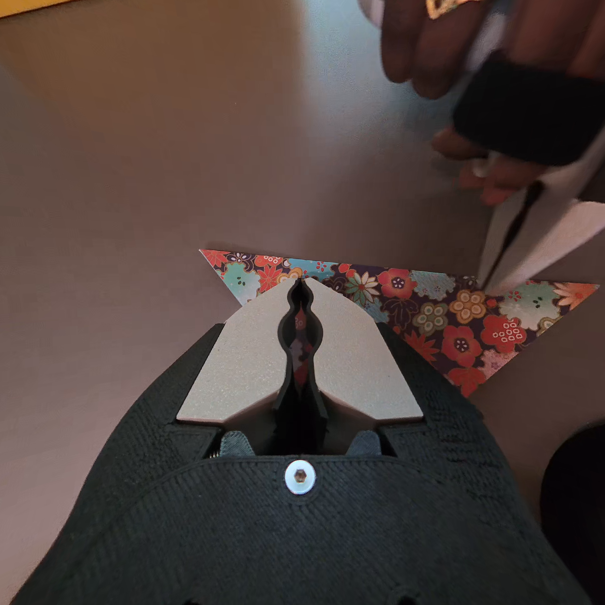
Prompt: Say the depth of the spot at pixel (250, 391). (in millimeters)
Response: The depth is 70 millimeters.

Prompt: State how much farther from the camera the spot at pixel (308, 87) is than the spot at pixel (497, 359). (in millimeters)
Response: by 46 millimeters

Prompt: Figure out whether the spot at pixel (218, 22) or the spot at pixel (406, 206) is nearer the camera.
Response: Should be the spot at pixel (406, 206).

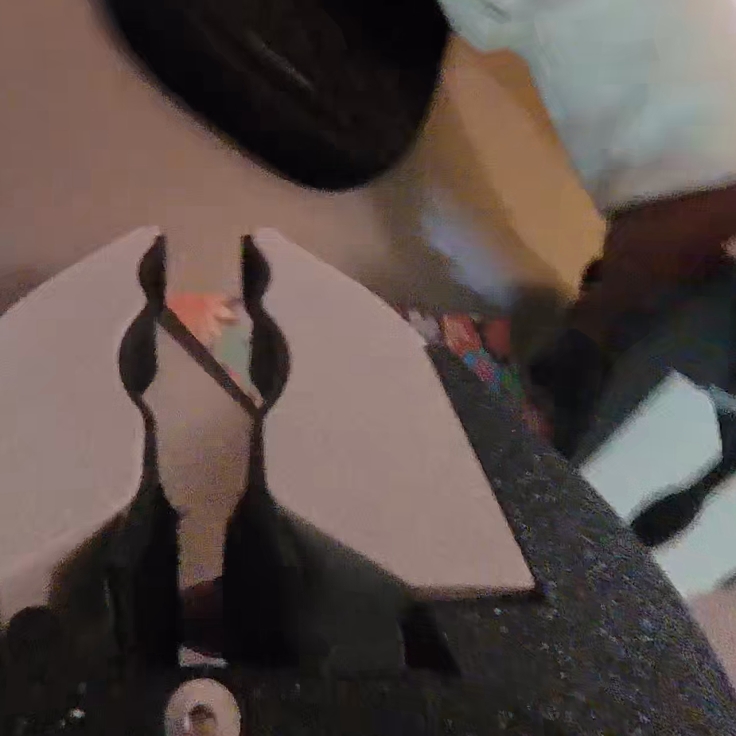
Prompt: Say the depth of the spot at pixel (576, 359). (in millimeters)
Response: The depth is 228 millimeters.

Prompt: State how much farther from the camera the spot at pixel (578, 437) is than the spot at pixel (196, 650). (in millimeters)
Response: by 39 millimeters

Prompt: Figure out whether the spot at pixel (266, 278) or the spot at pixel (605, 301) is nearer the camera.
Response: Should be the spot at pixel (266, 278).

